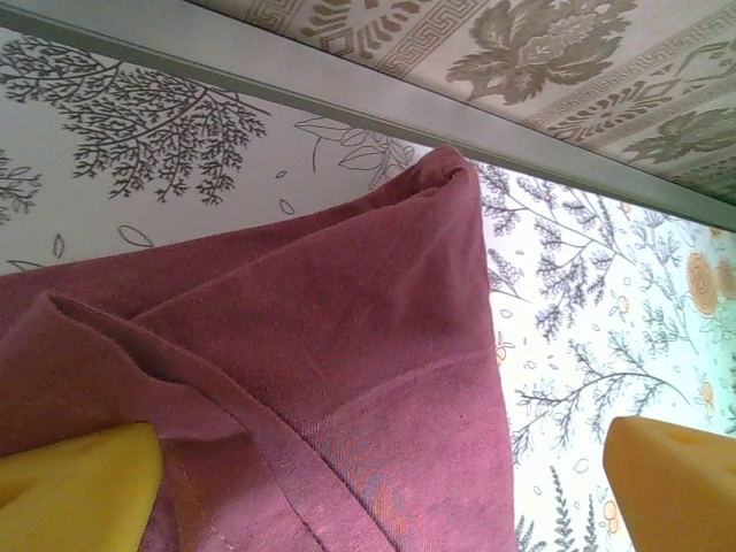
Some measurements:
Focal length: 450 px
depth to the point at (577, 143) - 247 millimeters
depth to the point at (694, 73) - 192 millimeters
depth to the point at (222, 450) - 97 millimeters
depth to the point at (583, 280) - 204 millimeters
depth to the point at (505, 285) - 174 millimeters
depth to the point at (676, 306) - 252 millimeters
